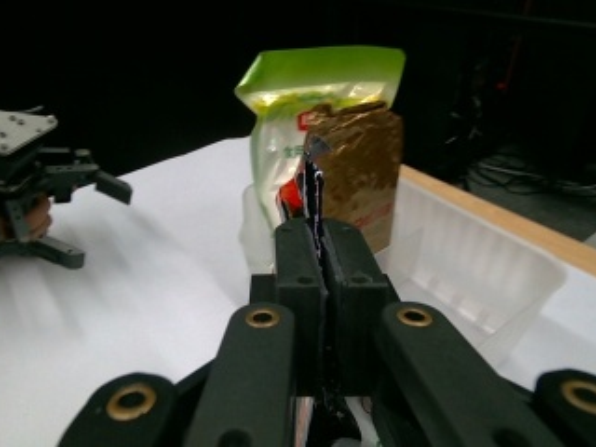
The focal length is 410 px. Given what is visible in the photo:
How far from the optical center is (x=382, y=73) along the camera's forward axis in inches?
14.33

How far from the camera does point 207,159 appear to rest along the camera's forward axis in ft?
1.994

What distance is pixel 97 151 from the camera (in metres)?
1.177

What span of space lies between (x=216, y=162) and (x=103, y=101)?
2.416 feet

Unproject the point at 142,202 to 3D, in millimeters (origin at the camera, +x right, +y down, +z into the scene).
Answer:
(-202, -28, 516)

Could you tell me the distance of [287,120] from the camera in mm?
346

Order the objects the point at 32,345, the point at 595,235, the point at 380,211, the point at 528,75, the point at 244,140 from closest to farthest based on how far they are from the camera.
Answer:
the point at 380,211, the point at 32,345, the point at 244,140, the point at 595,235, the point at 528,75

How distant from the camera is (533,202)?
170.7cm

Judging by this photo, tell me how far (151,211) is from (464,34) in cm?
134.9

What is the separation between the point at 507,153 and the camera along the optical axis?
2032 millimetres

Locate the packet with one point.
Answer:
(313,200)

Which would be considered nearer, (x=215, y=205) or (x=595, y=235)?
(x=215, y=205)

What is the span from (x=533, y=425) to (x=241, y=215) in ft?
1.487

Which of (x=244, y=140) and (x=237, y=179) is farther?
(x=244, y=140)

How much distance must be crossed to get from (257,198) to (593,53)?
5.094 ft

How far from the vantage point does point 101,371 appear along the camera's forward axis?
318mm

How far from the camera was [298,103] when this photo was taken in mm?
346

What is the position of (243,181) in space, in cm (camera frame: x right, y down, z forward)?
(-7.6, -5.8, 55.5)
